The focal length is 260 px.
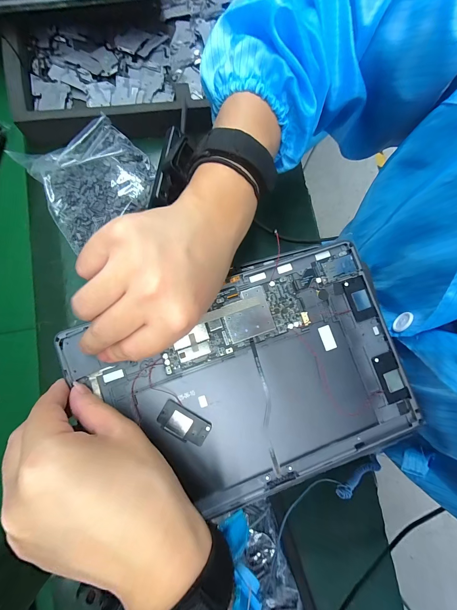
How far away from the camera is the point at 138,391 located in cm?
19.8

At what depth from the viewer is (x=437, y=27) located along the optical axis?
0.541ft

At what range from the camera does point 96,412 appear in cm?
16.8

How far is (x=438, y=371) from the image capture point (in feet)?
0.588

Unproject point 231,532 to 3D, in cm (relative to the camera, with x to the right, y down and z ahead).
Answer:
(0.2, 15.3, 17.3)

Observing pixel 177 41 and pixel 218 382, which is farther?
pixel 177 41

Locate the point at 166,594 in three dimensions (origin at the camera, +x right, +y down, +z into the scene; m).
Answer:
(-0.029, 0.136, 0.121)

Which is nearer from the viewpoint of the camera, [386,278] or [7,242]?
[386,278]

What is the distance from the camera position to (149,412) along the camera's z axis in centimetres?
19.7

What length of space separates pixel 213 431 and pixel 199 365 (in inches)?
2.06

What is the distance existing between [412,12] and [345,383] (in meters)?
0.267

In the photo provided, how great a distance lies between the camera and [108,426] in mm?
159

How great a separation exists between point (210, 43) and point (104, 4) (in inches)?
10.11

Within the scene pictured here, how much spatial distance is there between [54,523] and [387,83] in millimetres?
353

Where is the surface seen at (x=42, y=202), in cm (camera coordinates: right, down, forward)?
(-24.4, -13.5, 33.7)

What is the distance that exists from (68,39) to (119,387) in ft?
1.590

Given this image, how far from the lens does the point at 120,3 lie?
0.328 m

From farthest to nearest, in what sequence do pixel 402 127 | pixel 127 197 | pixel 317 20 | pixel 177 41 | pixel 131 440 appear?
pixel 177 41 > pixel 127 197 > pixel 402 127 > pixel 317 20 > pixel 131 440

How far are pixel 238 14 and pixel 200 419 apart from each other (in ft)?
0.987

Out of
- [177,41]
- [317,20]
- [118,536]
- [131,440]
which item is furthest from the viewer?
[177,41]

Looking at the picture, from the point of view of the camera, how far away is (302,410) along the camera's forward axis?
214 mm

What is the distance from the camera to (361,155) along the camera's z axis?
0.282 metres

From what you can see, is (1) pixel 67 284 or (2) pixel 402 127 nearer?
(2) pixel 402 127
